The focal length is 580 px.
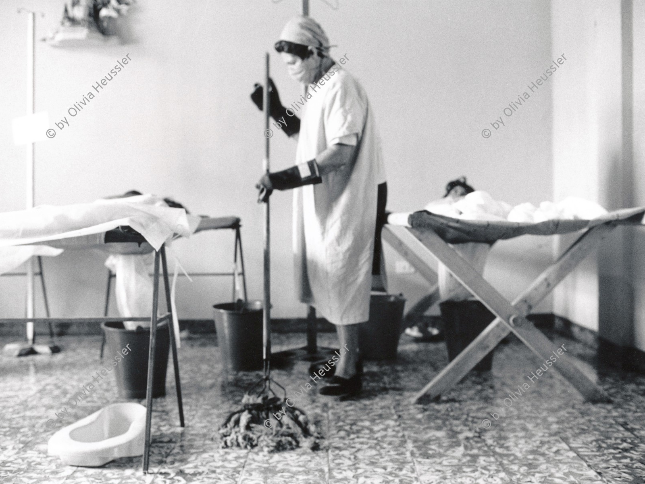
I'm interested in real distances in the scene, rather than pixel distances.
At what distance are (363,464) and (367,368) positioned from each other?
1.06 metres

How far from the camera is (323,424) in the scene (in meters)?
1.89

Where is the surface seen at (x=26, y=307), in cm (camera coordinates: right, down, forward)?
(-175, 39, 337)

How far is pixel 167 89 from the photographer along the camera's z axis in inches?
134

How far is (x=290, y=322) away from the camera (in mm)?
3455

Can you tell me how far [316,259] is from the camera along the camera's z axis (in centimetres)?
229

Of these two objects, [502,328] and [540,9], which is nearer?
[502,328]

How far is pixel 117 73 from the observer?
3.38 metres

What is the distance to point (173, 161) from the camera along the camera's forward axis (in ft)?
11.2

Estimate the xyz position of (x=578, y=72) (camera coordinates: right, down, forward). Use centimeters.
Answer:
(132, -88, 303)

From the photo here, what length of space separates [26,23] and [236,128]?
1383 millimetres

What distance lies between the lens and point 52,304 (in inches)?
135

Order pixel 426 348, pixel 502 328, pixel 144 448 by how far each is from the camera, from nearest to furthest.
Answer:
pixel 144 448 < pixel 502 328 < pixel 426 348

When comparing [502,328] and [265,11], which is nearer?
[502,328]

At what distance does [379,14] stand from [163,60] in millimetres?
1297

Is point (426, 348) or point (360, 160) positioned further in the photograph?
point (426, 348)

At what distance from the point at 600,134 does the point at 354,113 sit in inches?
52.3

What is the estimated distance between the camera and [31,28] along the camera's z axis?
310 centimetres

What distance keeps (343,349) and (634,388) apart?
1129 mm

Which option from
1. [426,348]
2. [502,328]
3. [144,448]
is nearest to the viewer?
[144,448]

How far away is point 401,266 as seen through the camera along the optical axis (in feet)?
11.3

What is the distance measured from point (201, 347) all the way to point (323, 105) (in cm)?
154

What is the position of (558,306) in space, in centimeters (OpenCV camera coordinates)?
(137, 37, 340)
